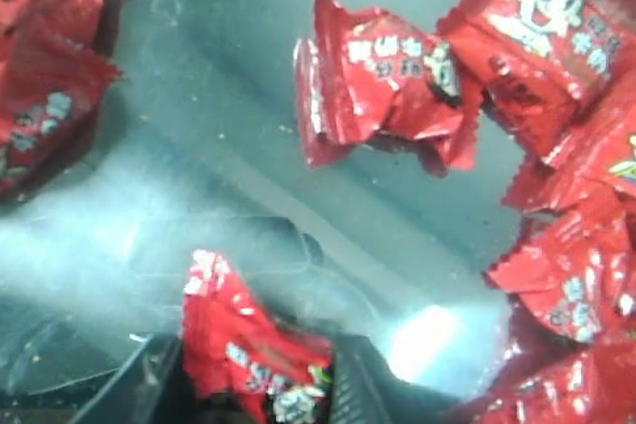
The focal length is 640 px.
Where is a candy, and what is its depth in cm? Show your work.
Location: (377, 79)
Edges: (296, 75), (473, 80)
Span in pixels = sqrt((473 - 296)^2 + (80 - 75)^2) = 177 px
Physical span: about 3.6 cm
Distance from the camera = focal length * physical span / span in pixels = 640 * 3.6 / 177 = 13.0 cm
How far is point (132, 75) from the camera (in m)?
0.14
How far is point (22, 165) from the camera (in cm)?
12.1
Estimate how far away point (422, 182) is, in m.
0.14
